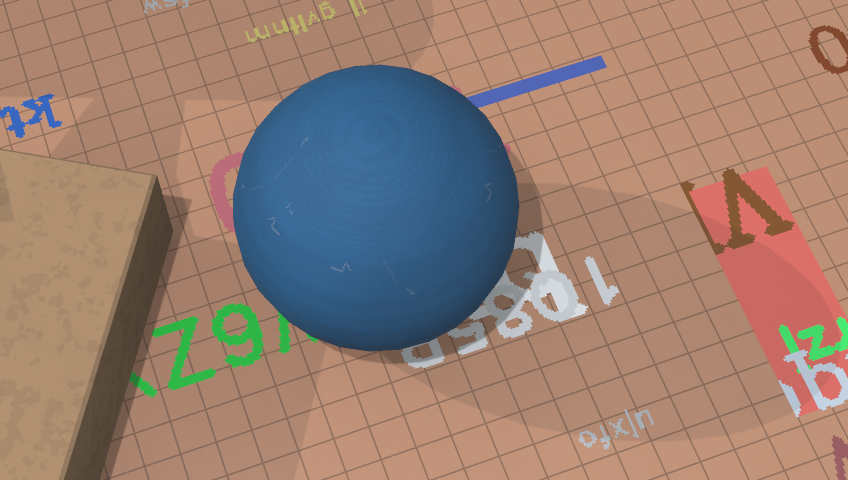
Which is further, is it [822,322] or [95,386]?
[822,322]

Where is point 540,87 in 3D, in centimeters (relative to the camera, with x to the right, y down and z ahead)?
(2.8, -3.7, 40.5)

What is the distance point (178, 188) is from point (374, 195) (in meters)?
0.08

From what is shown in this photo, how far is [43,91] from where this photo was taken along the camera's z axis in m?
0.41

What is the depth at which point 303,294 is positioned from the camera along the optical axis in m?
0.34

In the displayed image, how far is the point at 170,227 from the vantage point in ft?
1.26

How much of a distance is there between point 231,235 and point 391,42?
0.07 m

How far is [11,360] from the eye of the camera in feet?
1.12

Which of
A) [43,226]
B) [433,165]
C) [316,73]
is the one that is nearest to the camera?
[433,165]

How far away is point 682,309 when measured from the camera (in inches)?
14.87

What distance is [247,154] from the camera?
1.134ft

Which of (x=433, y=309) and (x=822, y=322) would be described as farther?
(x=822, y=322)

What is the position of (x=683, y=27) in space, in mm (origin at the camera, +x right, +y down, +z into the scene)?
(64, -53, 413)

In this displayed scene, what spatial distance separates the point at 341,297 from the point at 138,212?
55 mm

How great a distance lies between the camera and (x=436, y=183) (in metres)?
0.33

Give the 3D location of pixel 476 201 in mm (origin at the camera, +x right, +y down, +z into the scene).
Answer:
(10, -8, 333)

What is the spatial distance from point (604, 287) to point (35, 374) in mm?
128

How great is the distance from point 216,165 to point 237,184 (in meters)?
0.05

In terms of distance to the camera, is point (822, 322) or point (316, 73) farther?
point (316, 73)

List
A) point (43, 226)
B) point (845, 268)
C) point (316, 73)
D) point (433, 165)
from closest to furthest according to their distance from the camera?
point (433, 165) < point (43, 226) < point (845, 268) < point (316, 73)

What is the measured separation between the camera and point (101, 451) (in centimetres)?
35.6

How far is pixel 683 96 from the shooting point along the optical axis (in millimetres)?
404
